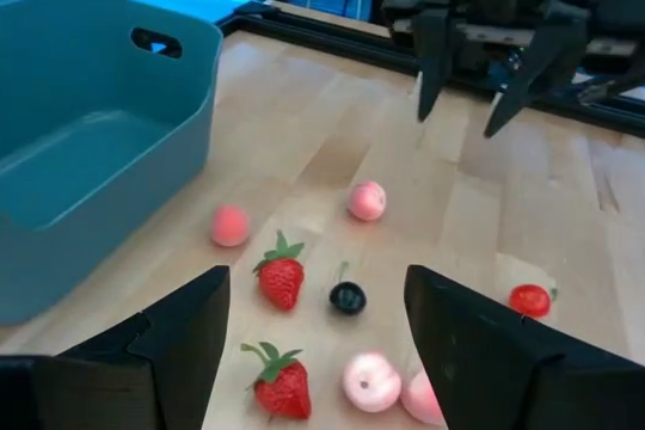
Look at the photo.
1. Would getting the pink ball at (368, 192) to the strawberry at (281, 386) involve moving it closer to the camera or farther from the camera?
Closer.
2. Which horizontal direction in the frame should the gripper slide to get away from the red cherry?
Left.
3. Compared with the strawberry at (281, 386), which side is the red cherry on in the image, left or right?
Right.
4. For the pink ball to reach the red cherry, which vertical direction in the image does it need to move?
Down.
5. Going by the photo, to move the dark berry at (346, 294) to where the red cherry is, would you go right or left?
Right.
